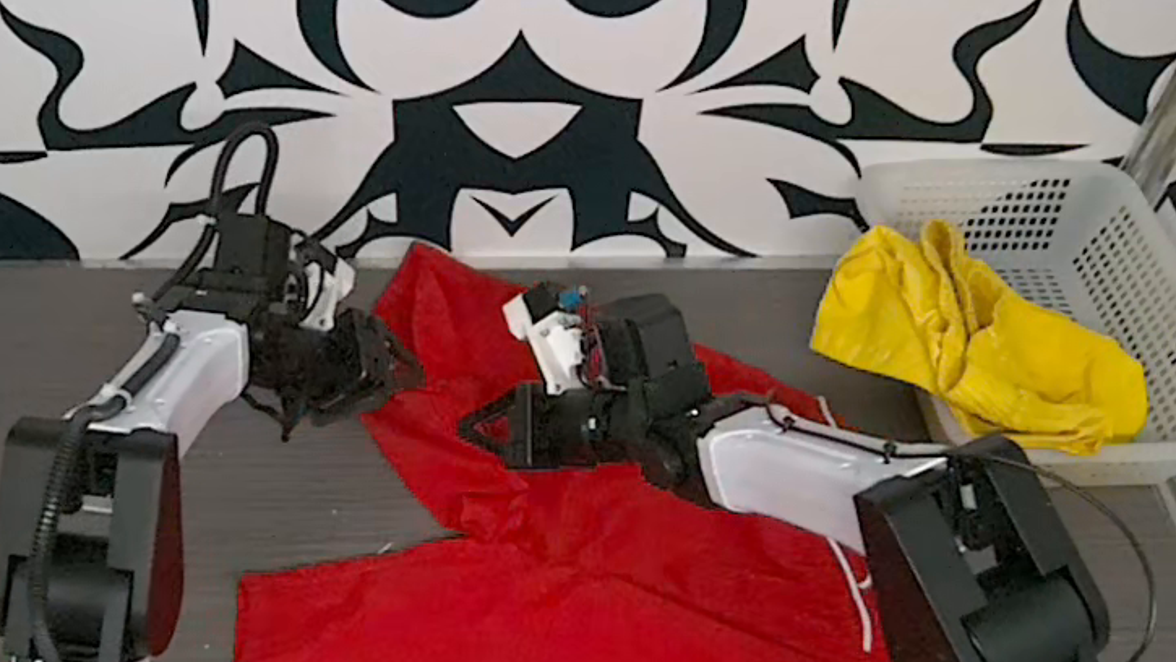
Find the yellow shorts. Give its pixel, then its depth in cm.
(909, 302), 104.0 cm
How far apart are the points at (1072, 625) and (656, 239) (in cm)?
72.0
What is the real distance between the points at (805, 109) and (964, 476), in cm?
59.8
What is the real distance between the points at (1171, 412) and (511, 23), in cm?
67.4
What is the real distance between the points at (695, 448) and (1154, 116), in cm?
66.9
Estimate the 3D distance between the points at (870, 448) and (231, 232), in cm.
50.4
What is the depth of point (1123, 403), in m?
1.06
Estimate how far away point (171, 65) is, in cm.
111.1
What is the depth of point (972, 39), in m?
1.10
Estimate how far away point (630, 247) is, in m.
1.29
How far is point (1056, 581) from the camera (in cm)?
62.2
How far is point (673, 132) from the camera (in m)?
1.17
